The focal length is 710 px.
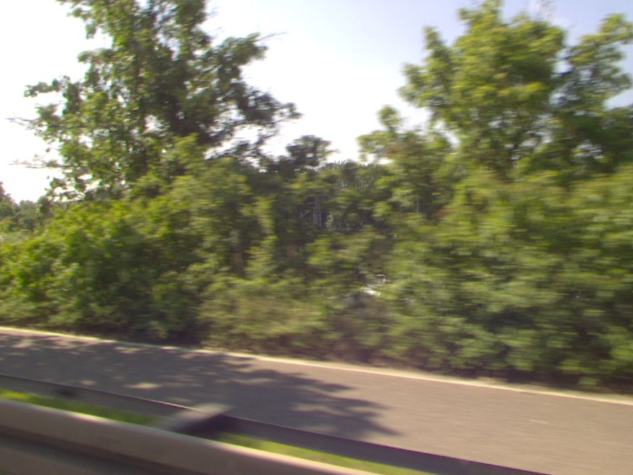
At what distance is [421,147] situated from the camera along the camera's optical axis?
1045 centimetres

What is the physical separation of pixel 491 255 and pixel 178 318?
366 cm

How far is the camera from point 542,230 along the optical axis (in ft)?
20.0

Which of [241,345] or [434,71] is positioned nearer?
[241,345]

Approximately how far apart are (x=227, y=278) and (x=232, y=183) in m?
1.46

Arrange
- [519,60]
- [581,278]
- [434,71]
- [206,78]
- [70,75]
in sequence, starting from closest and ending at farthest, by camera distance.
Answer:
[581,278] < [519,60] < [434,71] < [206,78] < [70,75]

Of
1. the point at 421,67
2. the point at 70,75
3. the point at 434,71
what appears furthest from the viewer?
the point at 70,75

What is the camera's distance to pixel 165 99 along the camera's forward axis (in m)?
11.4

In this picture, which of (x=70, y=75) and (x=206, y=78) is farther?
(x=70, y=75)

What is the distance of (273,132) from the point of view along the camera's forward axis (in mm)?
11224

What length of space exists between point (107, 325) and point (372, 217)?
3587 millimetres

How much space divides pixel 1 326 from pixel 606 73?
28.8 feet

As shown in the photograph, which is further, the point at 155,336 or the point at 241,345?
the point at 155,336

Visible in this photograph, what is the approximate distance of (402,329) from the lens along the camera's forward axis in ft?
20.9

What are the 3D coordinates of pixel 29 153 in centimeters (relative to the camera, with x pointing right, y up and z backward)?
(-491, 138, -1223)

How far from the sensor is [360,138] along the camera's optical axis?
30.6 feet

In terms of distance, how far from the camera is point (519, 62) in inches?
313

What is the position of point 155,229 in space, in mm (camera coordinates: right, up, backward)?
(-2055, 101, -9110)

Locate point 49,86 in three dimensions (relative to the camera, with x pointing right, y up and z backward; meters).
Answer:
(-6.78, 3.72, -18.21)

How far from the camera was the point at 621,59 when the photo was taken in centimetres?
885

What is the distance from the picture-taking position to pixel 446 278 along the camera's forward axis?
618 centimetres

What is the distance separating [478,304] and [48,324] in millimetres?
6039

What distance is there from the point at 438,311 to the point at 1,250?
7.50 metres
